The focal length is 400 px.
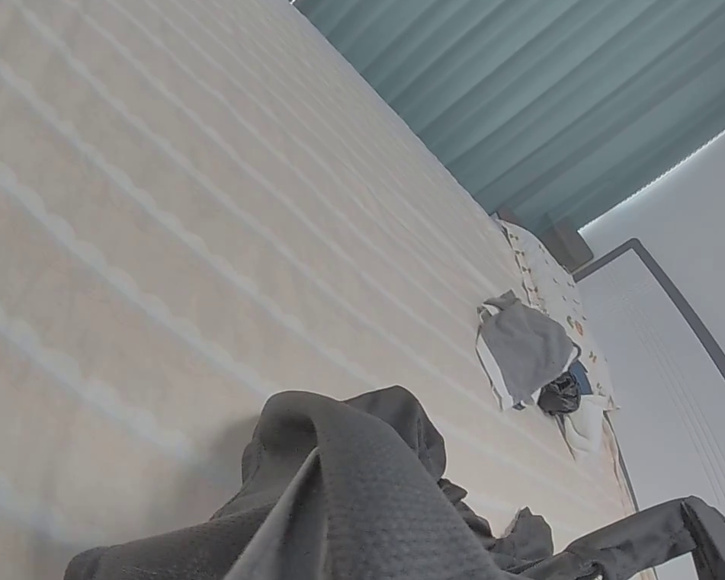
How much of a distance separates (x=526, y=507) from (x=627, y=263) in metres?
1.367

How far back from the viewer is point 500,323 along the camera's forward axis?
710 millimetres

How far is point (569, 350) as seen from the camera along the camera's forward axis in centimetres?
69.1

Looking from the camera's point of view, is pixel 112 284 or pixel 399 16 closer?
pixel 112 284

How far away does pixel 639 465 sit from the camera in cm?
100.1

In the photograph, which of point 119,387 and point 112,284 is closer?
point 119,387

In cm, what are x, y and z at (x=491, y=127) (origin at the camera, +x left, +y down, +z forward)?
(-57.8, -71.2, 162.0)

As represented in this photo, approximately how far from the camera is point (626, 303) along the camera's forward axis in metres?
1.374

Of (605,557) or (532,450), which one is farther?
(532,450)

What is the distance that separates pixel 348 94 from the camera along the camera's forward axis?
3.078 ft

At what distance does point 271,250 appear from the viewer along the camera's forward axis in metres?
0.396

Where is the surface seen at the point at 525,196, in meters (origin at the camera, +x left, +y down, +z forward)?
(-0.802, -0.447, 1.819)

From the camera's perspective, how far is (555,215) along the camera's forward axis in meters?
1.864

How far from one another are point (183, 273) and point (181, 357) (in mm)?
71

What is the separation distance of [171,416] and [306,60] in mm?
863

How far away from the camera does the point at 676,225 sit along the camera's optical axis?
1.399m

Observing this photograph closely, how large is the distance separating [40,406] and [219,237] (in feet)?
0.692

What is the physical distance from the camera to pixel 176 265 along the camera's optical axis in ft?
0.965

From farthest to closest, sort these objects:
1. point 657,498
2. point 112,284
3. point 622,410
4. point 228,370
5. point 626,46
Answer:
point 626,46 → point 622,410 → point 657,498 → point 228,370 → point 112,284

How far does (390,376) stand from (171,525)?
0.931 ft

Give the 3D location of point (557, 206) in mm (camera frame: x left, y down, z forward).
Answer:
(-978, -403, 1829)

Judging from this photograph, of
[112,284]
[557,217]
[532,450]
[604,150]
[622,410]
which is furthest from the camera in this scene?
[557,217]

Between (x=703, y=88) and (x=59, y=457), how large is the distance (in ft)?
7.635
